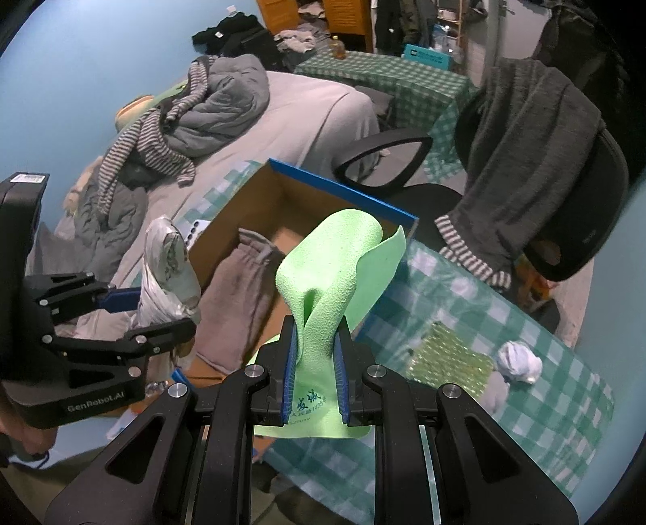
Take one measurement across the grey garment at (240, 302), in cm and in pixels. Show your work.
True size ≈ 9.5 cm
Edges: (207, 286), (266, 316)
Size in the image = √((266 - 207)² + (316 - 286)²) = 66 px
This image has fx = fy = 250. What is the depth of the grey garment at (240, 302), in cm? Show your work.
Depth = focal length × true size / size in the image = 250 × 9.5 / 66 = 36.0 cm
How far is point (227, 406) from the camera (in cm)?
6.1
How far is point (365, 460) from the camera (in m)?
0.244
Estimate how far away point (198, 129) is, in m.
0.878
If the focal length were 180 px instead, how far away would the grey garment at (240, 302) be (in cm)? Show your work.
Depth = focal length × true size / size in the image = 180 × 9.5 / 66 = 25.9 cm
